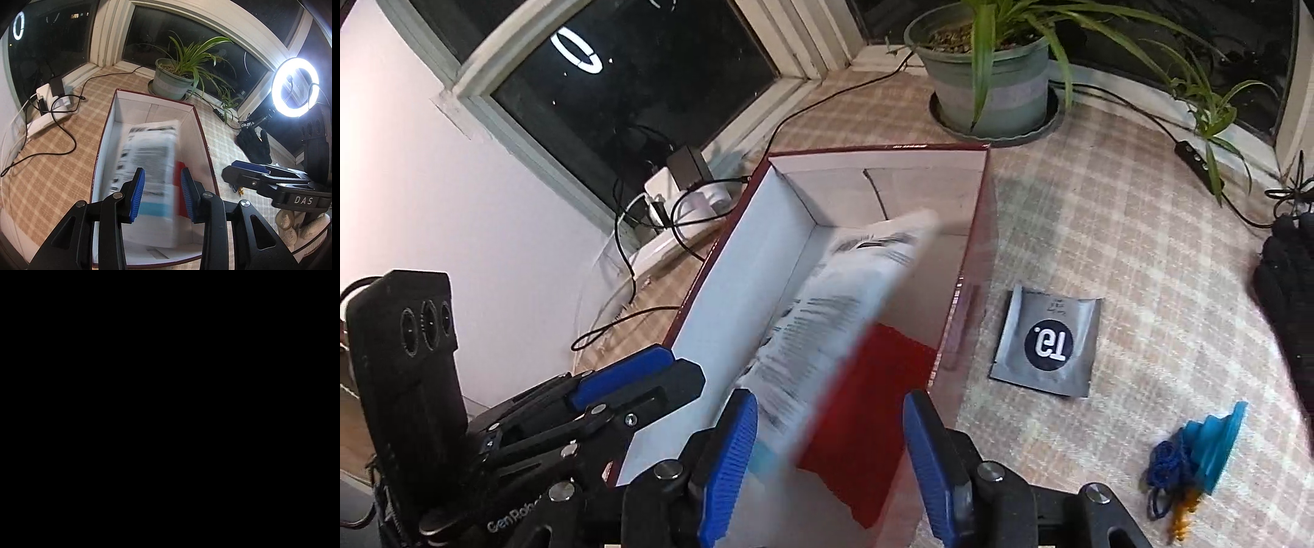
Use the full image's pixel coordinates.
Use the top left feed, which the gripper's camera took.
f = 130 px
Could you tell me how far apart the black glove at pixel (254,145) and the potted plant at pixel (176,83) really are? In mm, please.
373 mm
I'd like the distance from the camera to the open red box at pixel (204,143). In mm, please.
232 mm
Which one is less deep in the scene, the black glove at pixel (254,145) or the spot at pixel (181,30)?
The spot at pixel (181,30)
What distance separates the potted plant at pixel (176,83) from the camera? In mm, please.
359 mm
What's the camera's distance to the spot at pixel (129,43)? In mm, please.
422 mm
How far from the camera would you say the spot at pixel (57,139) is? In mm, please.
224 mm
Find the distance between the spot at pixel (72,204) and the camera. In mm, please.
169 mm
